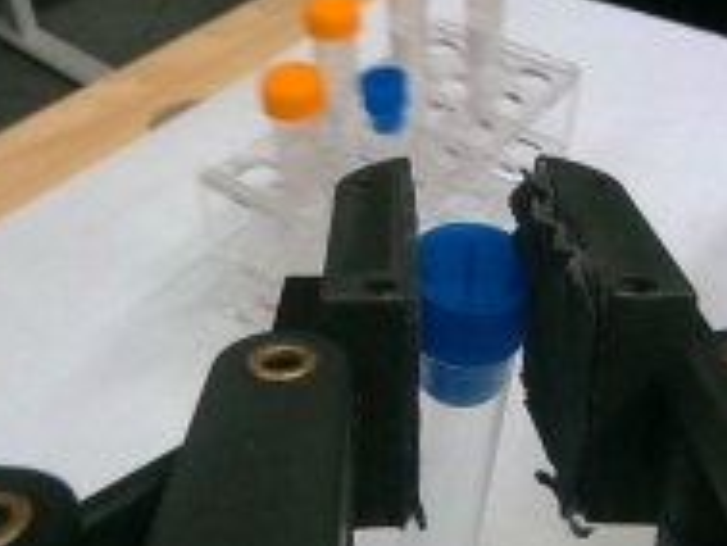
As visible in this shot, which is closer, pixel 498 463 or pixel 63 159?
pixel 498 463

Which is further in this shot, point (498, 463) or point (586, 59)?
point (586, 59)

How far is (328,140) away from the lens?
13.05 inches

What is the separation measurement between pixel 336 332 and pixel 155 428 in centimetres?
25.7

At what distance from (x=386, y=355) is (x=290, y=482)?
22mm

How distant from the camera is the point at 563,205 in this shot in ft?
0.299

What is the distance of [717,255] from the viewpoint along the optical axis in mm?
374

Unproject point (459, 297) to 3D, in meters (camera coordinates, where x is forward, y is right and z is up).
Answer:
(0.096, 0.011, -0.003)

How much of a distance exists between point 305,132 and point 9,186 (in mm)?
255

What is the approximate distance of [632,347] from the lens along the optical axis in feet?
0.246

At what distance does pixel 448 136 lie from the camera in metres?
0.331

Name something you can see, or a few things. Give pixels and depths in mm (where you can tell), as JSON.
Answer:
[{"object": "clear rack", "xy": [425, 128]}, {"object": "blue cap", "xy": [471, 294], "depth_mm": 96}]

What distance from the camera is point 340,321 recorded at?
7.8 cm

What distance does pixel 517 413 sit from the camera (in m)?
0.318

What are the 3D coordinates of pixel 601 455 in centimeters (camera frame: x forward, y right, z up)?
(8.1, 2.3, -1.7)

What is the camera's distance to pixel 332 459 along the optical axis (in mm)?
61

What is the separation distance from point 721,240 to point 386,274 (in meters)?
0.344

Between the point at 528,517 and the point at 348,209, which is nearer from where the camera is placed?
the point at 348,209
